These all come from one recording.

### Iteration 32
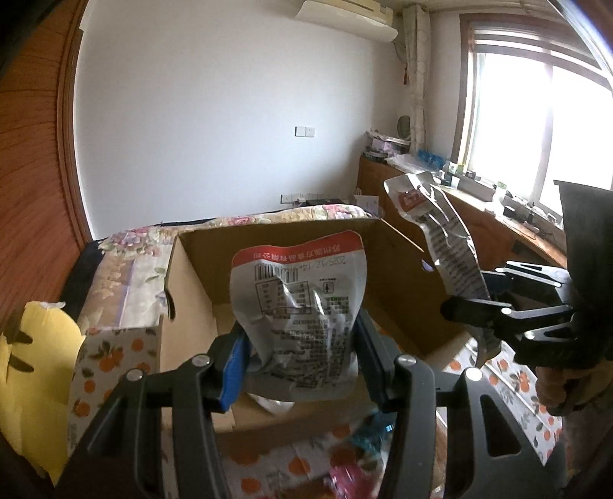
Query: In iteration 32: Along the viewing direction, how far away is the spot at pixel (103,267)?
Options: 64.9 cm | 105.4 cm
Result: 64.9 cm

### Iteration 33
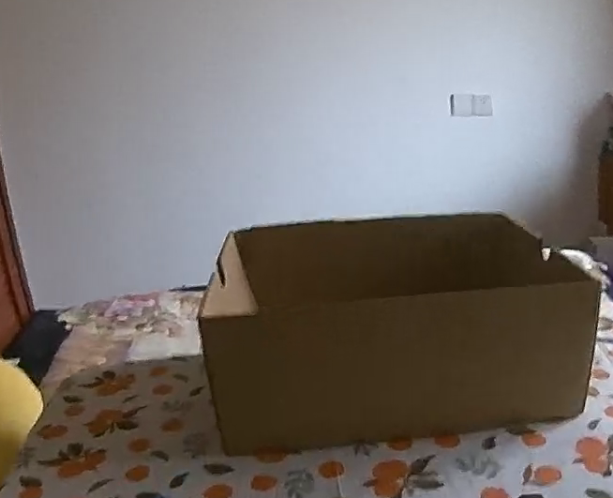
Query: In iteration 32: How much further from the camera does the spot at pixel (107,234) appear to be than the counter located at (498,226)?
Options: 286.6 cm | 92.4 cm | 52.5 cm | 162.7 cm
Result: 52.5 cm
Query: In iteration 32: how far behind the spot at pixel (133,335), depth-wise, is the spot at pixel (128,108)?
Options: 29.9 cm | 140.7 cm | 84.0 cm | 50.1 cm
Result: 84.0 cm
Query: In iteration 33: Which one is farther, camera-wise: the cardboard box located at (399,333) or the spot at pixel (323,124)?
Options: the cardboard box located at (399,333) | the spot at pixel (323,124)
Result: the spot at pixel (323,124)
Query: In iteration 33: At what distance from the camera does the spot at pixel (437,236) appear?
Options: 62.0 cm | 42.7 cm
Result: 62.0 cm
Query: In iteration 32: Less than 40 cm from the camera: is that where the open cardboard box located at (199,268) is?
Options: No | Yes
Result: Yes
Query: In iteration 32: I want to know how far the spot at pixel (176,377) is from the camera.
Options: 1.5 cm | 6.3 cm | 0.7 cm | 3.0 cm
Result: 6.3 cm
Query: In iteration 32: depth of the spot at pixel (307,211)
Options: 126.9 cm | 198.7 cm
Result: 126.9 cm
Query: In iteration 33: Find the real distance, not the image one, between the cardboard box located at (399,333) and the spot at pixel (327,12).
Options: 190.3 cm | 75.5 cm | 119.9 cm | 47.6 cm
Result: 190.3 cm
